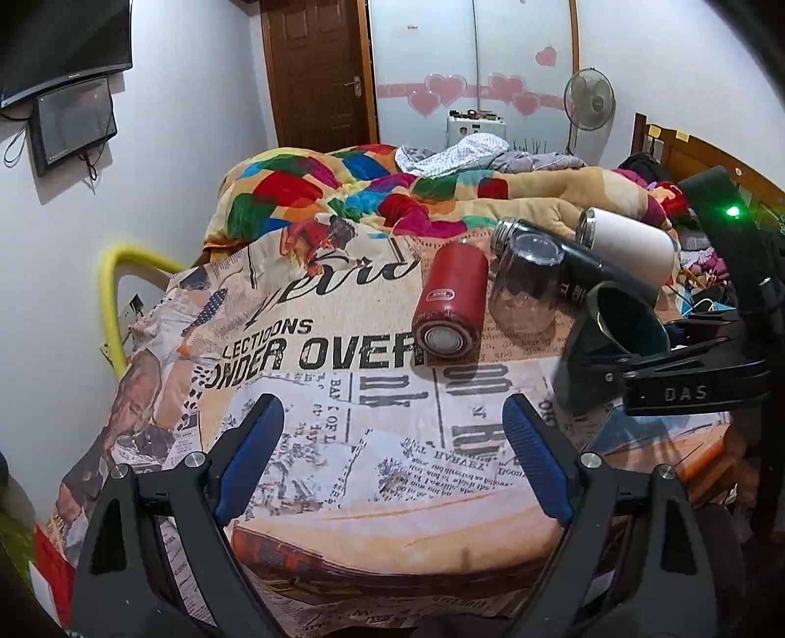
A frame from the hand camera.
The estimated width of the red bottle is 2.2 inches.
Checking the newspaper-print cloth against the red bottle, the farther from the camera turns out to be the red bottle.
